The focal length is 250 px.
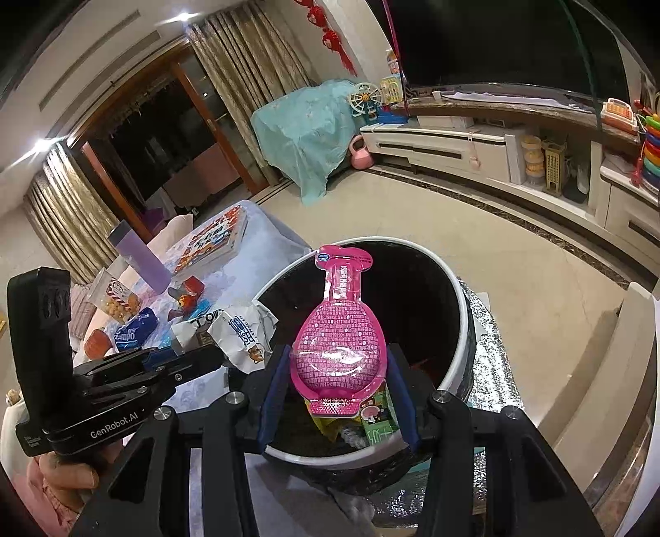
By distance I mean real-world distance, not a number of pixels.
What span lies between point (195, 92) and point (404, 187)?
2.405 meters

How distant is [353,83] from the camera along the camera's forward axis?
5.217 feet

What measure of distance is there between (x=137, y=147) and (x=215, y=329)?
3.976 m

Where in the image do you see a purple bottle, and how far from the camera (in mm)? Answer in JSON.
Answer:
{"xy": [138, 256], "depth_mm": 442}

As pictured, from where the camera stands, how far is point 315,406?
102 mm

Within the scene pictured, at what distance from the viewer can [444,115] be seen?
2.959 ft

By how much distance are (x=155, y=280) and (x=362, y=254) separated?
1.790 ft

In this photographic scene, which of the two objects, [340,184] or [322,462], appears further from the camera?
[340,184]

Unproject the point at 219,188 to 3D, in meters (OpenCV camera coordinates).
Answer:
(-1.778, -1.445, 3.403)

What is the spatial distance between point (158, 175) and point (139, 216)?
0.993 meters

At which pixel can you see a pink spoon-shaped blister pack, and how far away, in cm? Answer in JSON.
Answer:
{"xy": [340, 335], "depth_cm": 11.7}

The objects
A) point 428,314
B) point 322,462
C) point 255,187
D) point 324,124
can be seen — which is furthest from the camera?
point 255,187

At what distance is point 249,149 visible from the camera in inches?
90.23

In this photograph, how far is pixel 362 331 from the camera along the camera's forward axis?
4.65 inches

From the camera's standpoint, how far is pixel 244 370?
0.489 ft

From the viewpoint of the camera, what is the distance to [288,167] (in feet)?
6.187

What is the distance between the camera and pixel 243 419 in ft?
0.230

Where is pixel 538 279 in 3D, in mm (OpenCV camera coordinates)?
(649, -15, 623)

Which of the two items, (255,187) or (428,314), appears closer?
(428,314)
